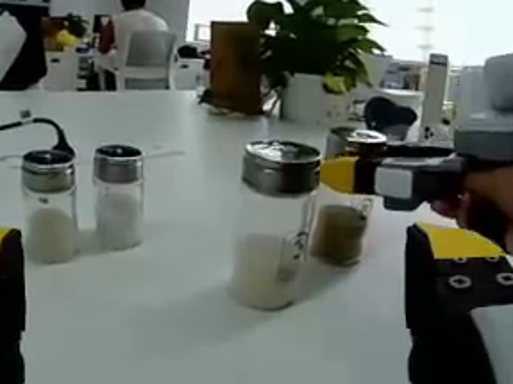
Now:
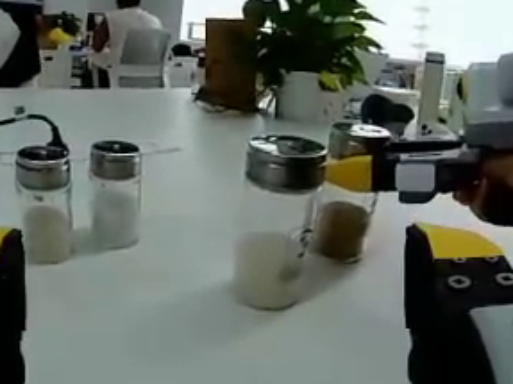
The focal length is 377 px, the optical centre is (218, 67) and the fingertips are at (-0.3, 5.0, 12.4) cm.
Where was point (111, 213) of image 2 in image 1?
[115, 215]
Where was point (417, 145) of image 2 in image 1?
[412, 150]
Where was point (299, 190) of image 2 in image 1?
[294, 194]
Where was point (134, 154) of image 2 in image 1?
[136, 158]
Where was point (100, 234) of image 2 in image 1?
[104, 236]
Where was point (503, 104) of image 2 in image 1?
[493, 111]
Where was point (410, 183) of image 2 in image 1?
[390, 189]
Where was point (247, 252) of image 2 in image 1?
[245, 254]
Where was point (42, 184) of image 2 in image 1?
[47, 187]
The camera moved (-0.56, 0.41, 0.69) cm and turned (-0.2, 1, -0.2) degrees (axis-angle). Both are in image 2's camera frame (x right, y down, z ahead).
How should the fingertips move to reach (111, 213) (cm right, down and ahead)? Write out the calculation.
In image 1: (115, 215)
Lens distortion: too large to triangulate
Depth ≈ 28.8 cm
Right of the camera ≈ -8.9 cm
Down from the camera ≈ 12.2 cm
Offset = (right, down, depth) - fingertips = (-8.9, 12.2, 28.8) - (-0.3, 5.0, 12.4) = (-8.6, 7.2, 16.4) cm
Between the fingers? no
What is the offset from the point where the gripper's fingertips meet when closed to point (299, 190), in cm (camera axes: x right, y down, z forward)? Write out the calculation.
In image 1: (294, 194)
Lens distortion: small
With the camera's turn undone = (294, 194) rotated by (0.2, -1, 0.2) degrees = (287, 192)
Shift in x = 287 - 299 = -12 px
Pixels from centre = 287 - 218 = 69 px
Depth = (focal length * move right - pixels from centre * move ahead) / shift = (377 * (-0.56) - 69 * 0.69) / (-12) = (-211.12 - 47.61) / (-12) = -258.73 / (-12) = 21.6 cm
Right of the camera ≈ 4.9 cm
Down from the camera ≈ 7.4 cm
Offset = (right, down, depth) - fingertips = (4.9, 7.4, 21.6) - (-0.3, 5.0, 12.4) = (5.2, 2.4, 9.2) cm
Between the fingers? no
